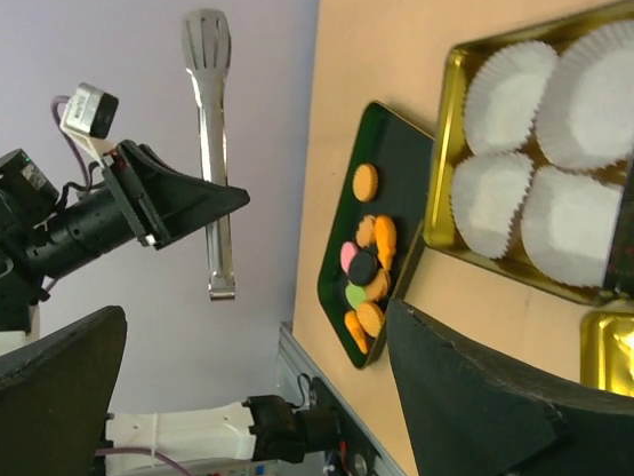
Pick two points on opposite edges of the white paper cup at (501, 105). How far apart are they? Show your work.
True span ≈ 8.7 cm
Edges: (484, 153), (524, 43)
Span in the image = √((524 - 484)² + (153 - 43)²) = 117 px
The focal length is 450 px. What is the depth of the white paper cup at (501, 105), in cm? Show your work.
Distance from the camera = focal length · true span / span in the image = 450 · 8.7 / 117 = 33.5 cm
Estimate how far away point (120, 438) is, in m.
0.57
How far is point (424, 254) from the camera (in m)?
0.49
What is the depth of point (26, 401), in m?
0.09
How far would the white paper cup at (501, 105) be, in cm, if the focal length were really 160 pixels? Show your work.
Distance from the camera = focal length · true span / span in the image = 160 · 8.7 / 117 = 11.9 cm
